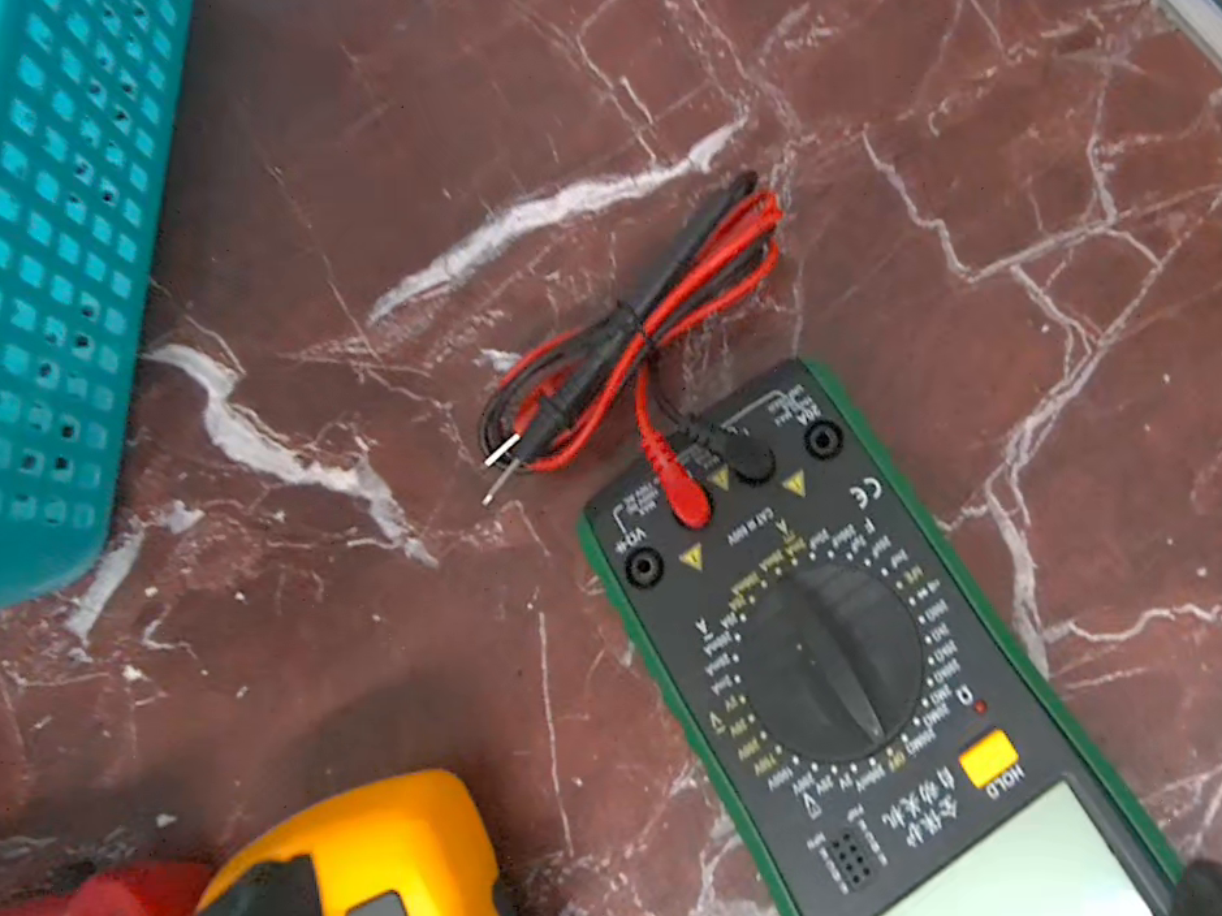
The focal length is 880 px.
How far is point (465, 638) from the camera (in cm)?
25.3
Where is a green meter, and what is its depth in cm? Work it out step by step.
Position in the image: (971, 875)
Edge pixels: (743, 839), (1039, 674)
Apparent size = sqrt((1039 - 743)**2 + (839 - 674)**2) = 339 px
Actual size ~ 8.1 cm
Distance = focal length * actual size / apparent size = 880 * 8.1 / 339 = 21.0 cm
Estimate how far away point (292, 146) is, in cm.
28.9
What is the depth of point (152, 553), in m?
0.265
